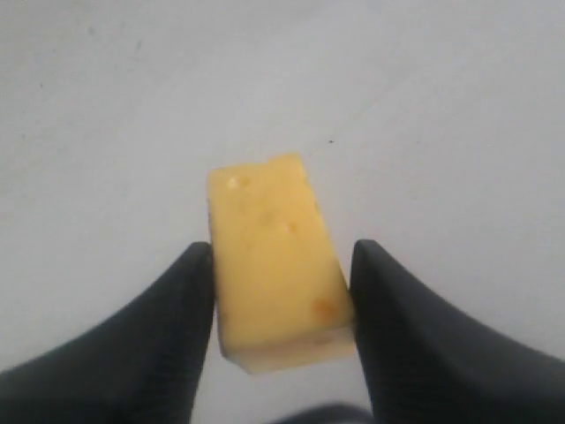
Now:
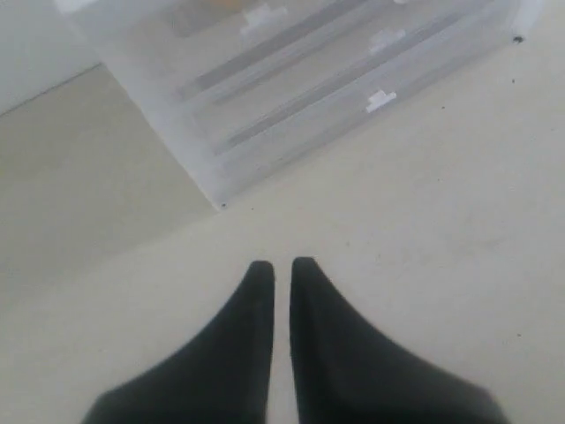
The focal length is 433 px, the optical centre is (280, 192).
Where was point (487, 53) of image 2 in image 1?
out of view
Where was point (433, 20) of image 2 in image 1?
out of view
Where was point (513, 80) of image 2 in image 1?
out of view
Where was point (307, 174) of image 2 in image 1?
out of view
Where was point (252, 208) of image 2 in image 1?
out of view
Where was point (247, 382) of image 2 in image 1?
on the gripper
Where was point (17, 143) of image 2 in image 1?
out of view
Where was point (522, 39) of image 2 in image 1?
out of view
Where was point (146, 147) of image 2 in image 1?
out of view
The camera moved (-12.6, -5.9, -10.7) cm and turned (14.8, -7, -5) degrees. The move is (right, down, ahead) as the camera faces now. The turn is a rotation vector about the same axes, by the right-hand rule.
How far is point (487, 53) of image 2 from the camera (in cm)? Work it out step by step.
In image 1: out of view, so can't triangulate
Depth by eye: about 43.4 cm
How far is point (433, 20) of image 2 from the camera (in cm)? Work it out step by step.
In image 1: out of view, so can't triangulate
Depth by eye: about 35.3 cm
